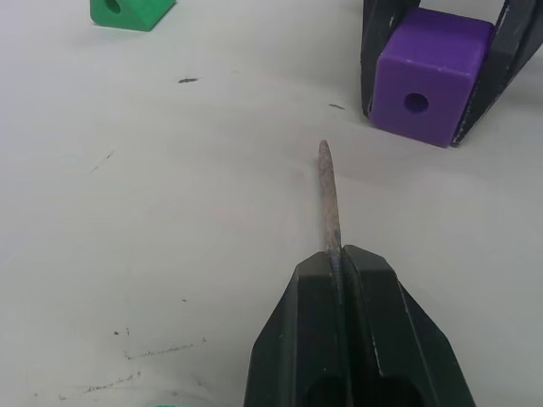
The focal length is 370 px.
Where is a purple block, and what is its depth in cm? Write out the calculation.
Position in the image: (430, 61)
Endpoints: (381, 55), (471, 89)
Apparent size = √((471 − 381)² + (89 − 55)²) = 96 px
Real size ≈ 2.9 cm
Depth = focal length × real size ÷ apparent size = 370 × 2.9 ÷ 96 = 11.2 cm
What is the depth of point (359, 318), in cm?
6.8
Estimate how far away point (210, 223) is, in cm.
11.7
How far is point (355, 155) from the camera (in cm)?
13.0
